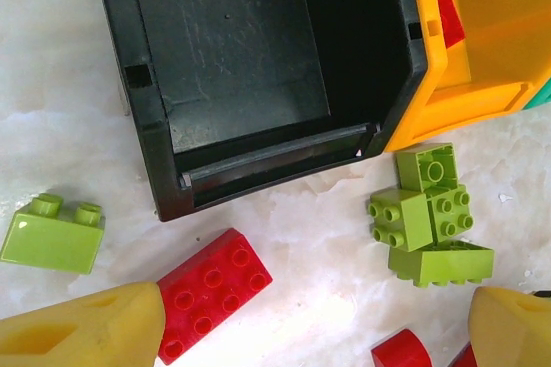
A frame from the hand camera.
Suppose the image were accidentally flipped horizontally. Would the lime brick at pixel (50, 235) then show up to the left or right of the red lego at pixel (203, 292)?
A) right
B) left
A

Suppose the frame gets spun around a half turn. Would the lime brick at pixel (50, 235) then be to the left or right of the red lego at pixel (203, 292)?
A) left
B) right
B

